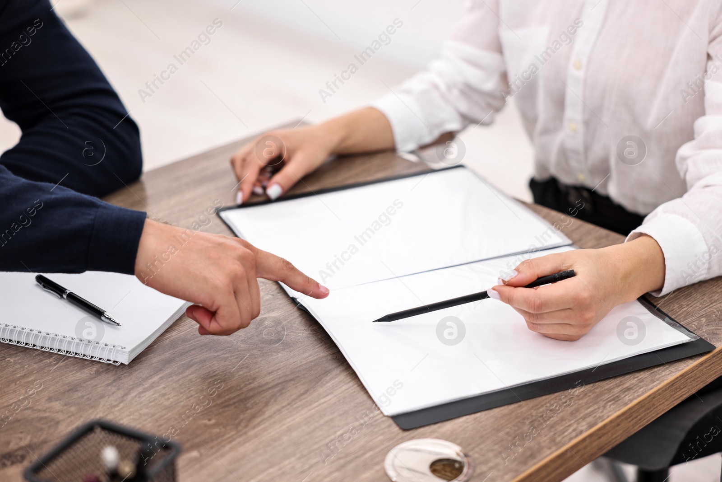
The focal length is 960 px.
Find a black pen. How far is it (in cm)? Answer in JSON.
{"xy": [469, 298], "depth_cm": 85.4}
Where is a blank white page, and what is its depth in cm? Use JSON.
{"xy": [480, 343], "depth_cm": 82.7}
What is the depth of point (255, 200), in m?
1.074
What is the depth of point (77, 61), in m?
1.129
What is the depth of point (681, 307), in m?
0.881
